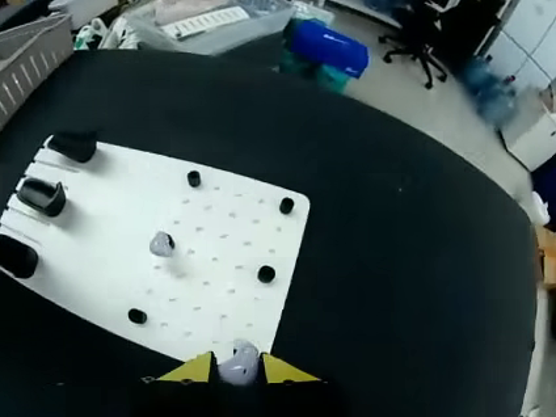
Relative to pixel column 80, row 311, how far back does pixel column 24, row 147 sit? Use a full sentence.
The depth of pixel column 24, row 147 minus the depth of pixel column 80, row 311 comes out to 6.6 centimeters.
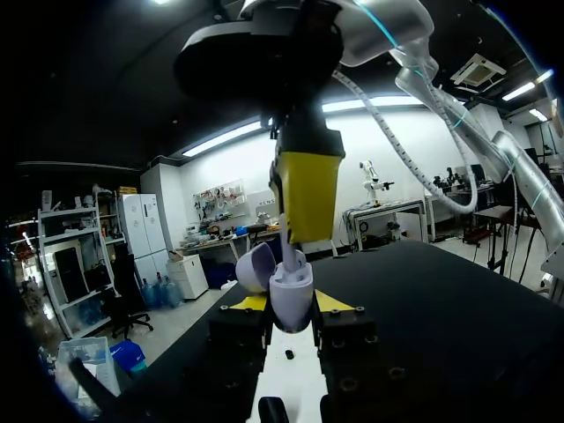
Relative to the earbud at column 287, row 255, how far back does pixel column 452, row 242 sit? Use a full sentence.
The depth of pixel column 452, row 242 minus the depth of the earbud at column 287, row 255 comes out to 196.8 centimeters.
